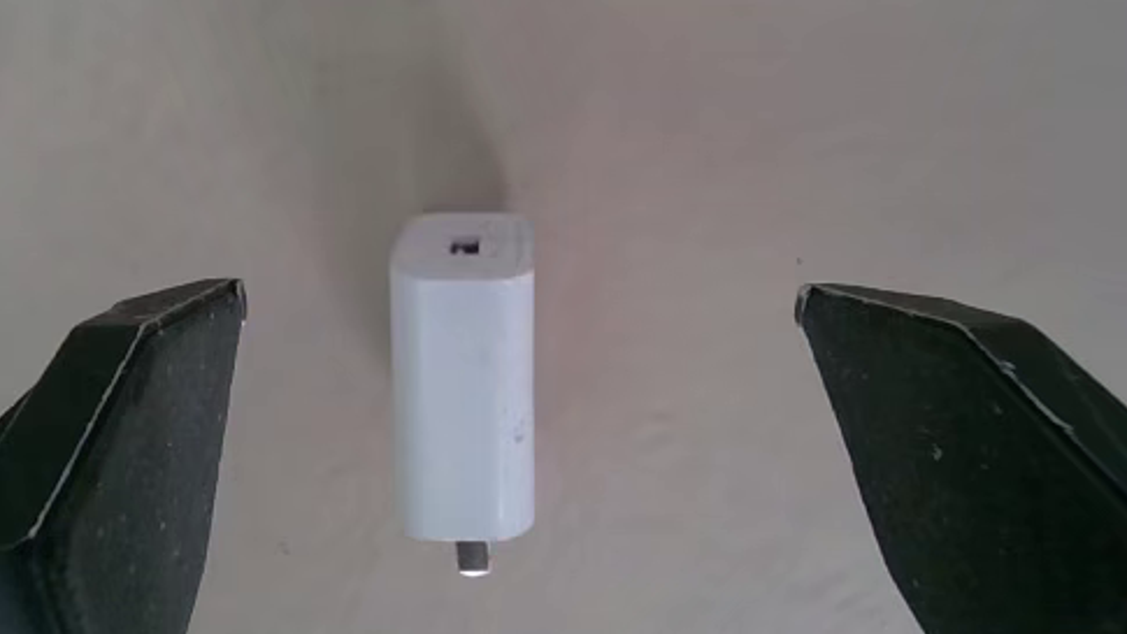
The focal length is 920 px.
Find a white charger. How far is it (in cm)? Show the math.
Location: (463, 265)
Endpoints: (396, 394), (533, 394)
Apparent span = 533 − 396 = 137 px
Real span ≈ 2.3 cm
Distance from the camera = focal length × real span / apparent span = 920 × 2.3 / 137 = 15.4 cm
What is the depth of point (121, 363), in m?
0.072
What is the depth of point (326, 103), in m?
0.178
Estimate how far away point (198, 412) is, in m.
0.091
